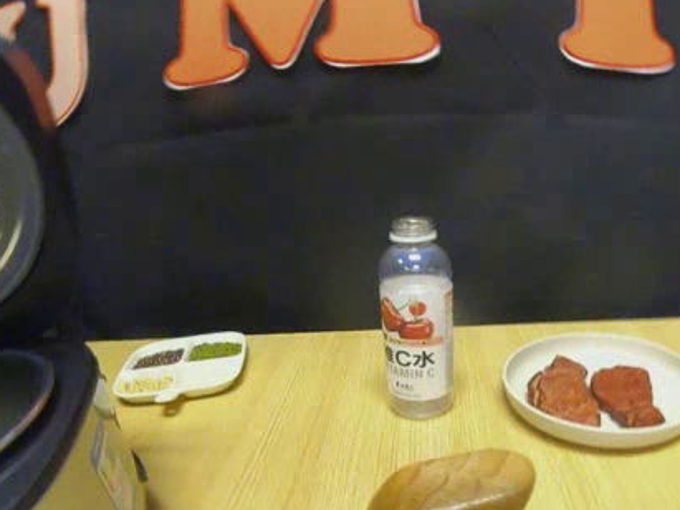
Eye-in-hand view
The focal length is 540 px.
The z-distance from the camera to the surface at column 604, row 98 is fifty-nine centimetres.
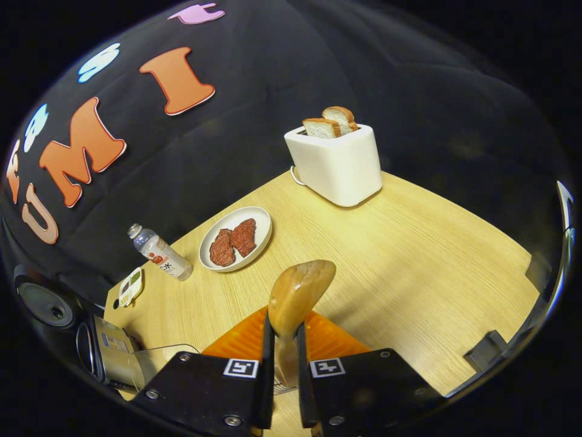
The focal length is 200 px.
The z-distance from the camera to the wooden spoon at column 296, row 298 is ten centimetres.
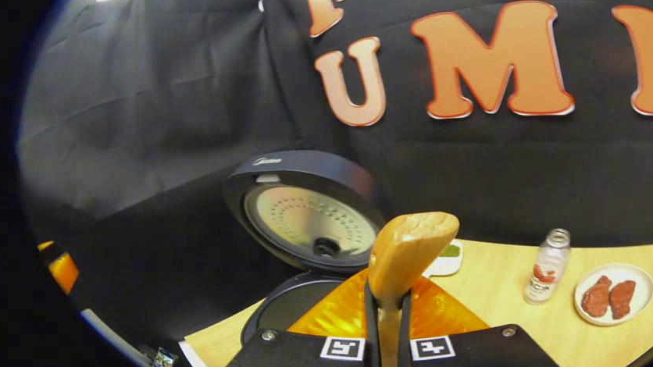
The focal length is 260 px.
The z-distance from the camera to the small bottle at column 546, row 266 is twenty-six centimetres.
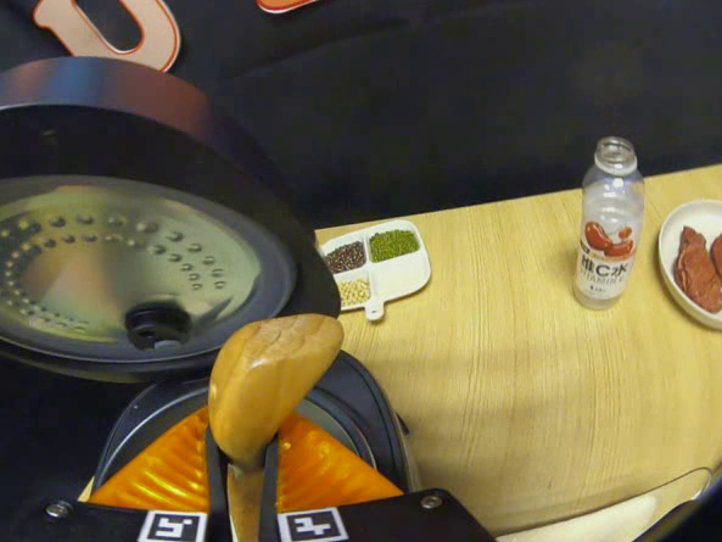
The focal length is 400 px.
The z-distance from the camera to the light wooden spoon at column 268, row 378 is ten centimetres.
